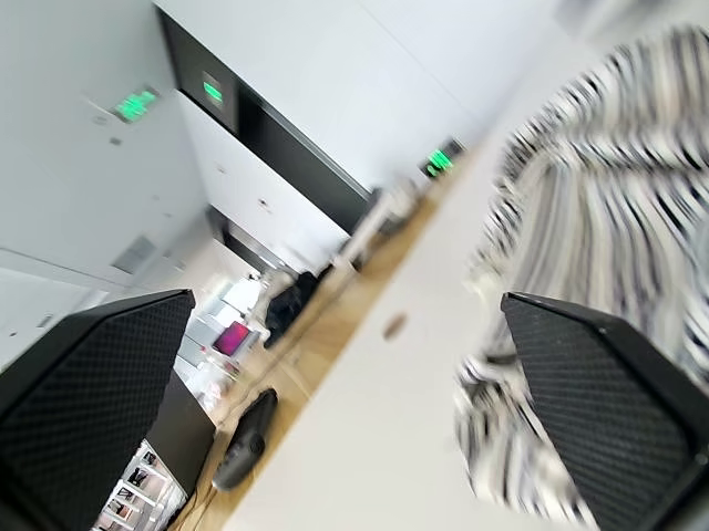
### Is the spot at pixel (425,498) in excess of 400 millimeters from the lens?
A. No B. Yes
A. No

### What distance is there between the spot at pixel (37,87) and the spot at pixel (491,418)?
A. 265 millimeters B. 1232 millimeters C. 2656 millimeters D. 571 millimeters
C. 2656 millimeters

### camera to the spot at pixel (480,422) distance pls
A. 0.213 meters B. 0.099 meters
A. 0.213 meters

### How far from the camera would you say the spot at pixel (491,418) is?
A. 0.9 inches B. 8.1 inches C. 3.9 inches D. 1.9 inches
B. 8.1 inches

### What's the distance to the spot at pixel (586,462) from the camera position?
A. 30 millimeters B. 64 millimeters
B. 64 millimeters

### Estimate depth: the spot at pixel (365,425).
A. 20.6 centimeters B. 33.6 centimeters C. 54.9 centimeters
B. 33.6 centimeters

